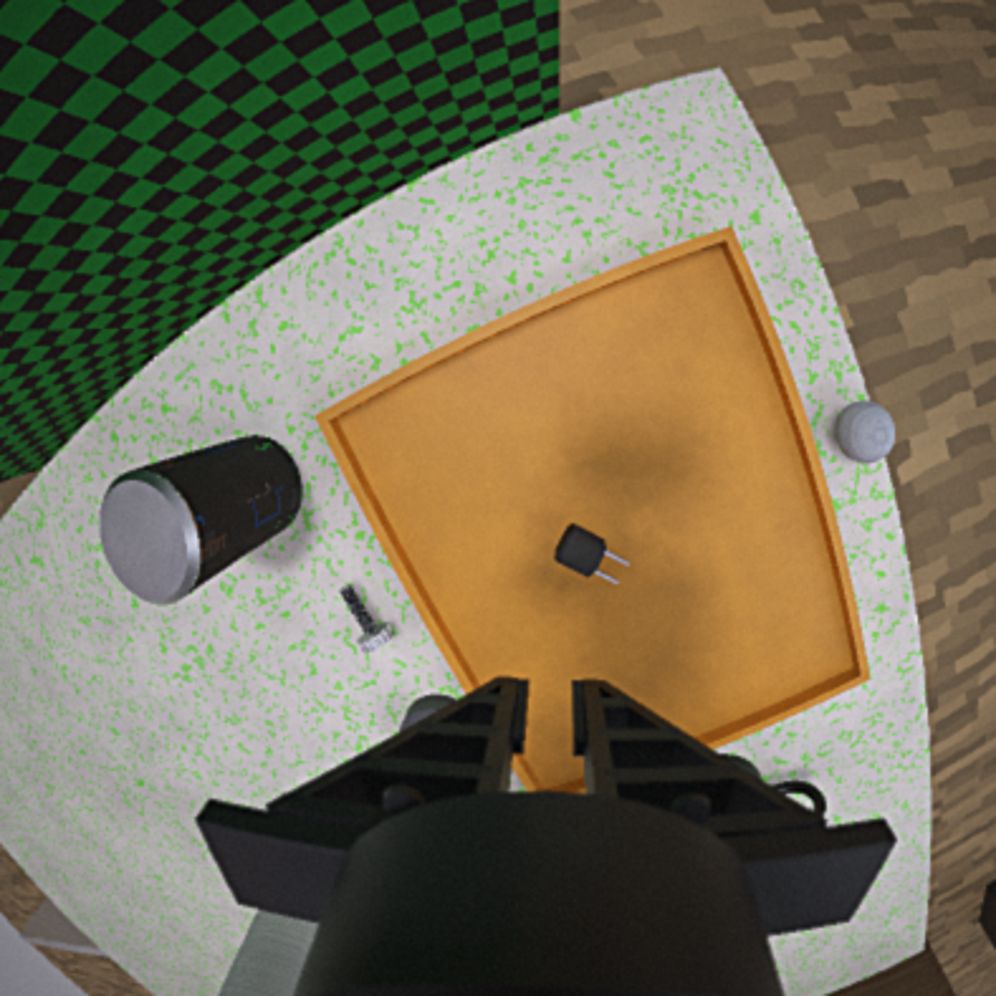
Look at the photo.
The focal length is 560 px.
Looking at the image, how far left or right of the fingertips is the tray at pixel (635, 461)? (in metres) 0.045 m right
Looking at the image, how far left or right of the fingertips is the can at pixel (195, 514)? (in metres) 0.157 m left
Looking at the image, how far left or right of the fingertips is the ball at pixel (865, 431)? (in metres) 0.173 m right
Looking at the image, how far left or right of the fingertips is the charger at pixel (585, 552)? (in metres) 0.016 m right
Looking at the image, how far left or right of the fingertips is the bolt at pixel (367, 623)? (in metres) 0.118 m left
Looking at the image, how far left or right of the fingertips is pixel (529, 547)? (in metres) 0.016 m left
